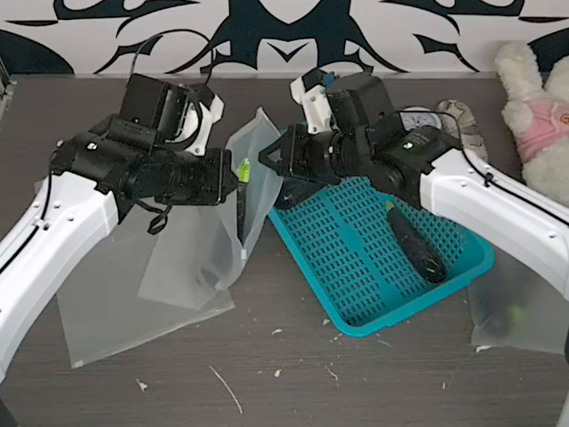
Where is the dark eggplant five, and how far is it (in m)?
(426, 257), 0.931 m
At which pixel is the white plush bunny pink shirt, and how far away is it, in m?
(558, 144), 1.009 m
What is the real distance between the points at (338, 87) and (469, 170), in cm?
16.5
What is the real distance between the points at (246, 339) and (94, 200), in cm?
45.9
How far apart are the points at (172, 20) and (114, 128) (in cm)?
58.7
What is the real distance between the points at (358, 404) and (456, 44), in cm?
72.0
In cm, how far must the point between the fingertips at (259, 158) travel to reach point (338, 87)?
21.0
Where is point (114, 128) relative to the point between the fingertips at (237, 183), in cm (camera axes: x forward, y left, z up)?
-18.3, 11.7, 7.0
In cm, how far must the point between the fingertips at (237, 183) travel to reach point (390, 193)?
23.5
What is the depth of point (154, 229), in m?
0.676
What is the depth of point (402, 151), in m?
0.634
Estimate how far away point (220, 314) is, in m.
0.909
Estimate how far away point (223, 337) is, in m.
0.898
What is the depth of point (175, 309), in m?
0.922
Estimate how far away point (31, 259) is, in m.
0.478
